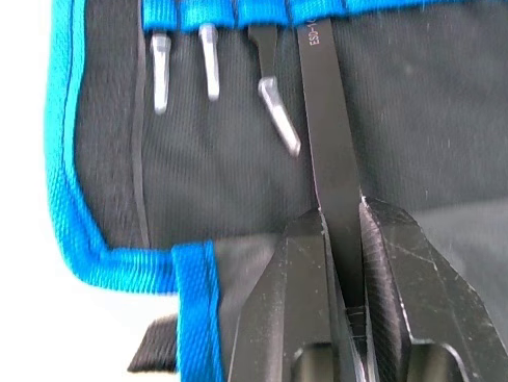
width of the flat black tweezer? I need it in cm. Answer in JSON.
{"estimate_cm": 1.0}
